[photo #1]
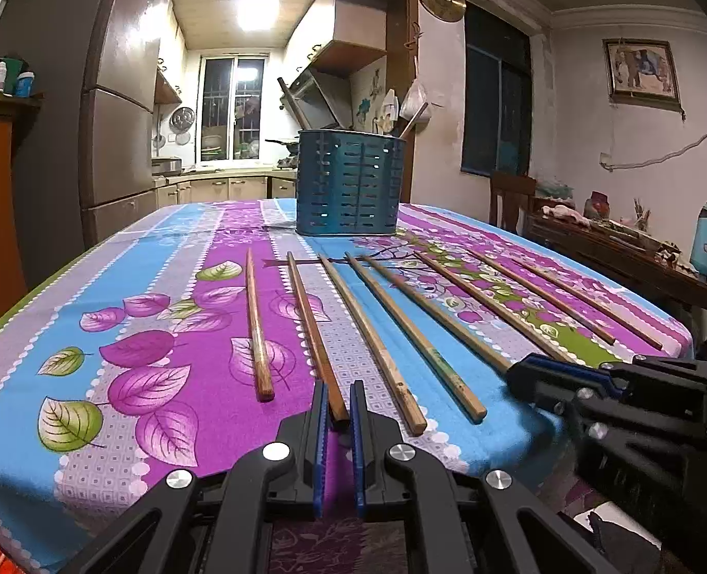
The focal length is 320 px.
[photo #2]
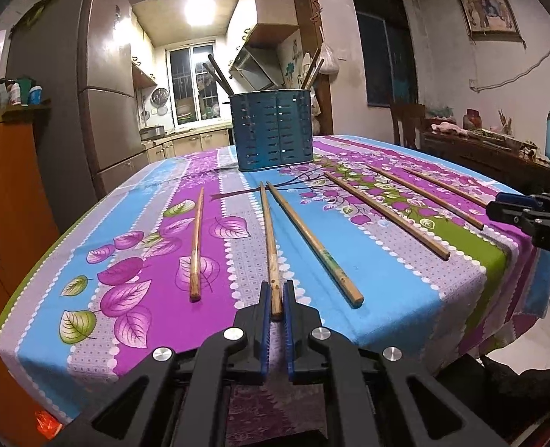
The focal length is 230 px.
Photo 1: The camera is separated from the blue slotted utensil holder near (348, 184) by 40 cm.
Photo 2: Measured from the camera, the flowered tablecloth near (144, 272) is 16 cm away.
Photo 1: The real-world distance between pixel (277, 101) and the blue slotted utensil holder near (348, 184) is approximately 350 cm.
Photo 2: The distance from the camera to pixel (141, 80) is 221 cm.
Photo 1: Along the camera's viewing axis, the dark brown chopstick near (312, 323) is 19 cm out.
